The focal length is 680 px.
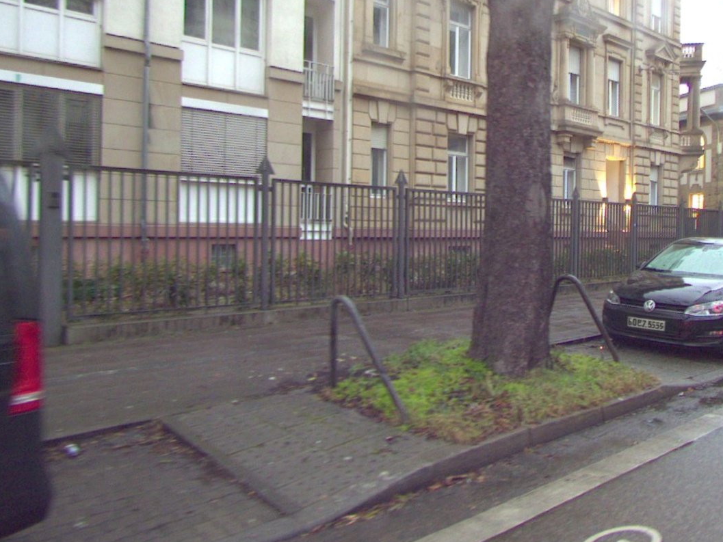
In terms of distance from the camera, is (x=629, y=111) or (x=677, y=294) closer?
(x=677, y=294)

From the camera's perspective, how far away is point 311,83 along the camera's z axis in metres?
17.0

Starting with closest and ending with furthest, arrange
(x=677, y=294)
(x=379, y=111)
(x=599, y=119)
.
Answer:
(x=677, y=294), (x=379, y=111), (x=599, y=119)

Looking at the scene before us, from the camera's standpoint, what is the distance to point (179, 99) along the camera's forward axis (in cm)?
1464

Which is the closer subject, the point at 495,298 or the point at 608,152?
the point at 495,298

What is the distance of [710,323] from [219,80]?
11.6 metres

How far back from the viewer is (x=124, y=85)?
45.5 ft

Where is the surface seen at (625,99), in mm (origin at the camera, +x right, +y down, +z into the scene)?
(10611, -6626, 26204)

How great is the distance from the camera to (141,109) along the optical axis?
14.2 m

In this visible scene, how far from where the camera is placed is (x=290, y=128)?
1644 centimetres

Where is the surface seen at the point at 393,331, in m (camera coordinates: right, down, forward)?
(0.42, 0.76, 8.88)

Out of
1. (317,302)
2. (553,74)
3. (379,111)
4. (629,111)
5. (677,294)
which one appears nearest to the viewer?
(553,74)

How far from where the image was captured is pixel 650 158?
27.4 meters

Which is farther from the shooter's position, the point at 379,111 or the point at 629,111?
the point at 629,111

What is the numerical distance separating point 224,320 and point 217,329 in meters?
0.21

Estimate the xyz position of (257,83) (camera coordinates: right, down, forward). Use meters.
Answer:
(-2.44, -4.26, 16.00)

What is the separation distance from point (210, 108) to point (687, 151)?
900 inches

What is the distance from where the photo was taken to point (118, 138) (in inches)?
547

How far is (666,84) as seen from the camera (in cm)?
2815

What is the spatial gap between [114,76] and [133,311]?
19.9 feet

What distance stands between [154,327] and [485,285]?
13.8 ft

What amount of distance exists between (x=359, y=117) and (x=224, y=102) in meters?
3.93

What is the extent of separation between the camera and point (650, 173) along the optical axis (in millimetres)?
27407
